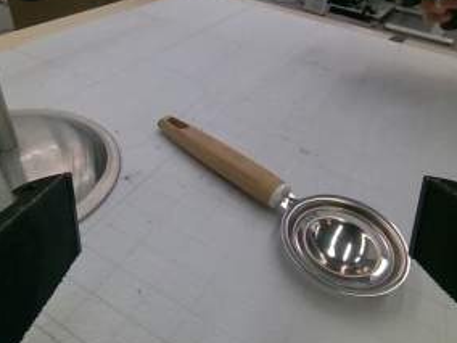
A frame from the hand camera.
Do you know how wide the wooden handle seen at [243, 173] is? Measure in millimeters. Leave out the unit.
19
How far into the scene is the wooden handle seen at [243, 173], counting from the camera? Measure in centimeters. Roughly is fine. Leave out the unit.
24
